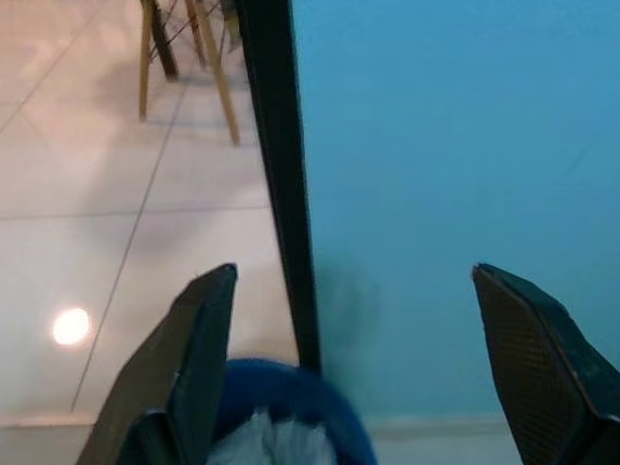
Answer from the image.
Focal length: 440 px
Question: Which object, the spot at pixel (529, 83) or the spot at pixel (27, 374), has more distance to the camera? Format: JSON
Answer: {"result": "spot at pixel (27, 374)"}

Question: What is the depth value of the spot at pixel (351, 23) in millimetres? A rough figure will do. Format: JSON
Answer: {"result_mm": 219}

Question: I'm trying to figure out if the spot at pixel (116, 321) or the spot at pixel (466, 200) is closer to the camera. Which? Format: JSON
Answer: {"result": "spot at pixel (466, 200)"}

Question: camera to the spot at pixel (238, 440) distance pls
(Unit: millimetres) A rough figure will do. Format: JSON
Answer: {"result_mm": 576}

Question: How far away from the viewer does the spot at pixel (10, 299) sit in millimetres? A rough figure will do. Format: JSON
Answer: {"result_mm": 943}

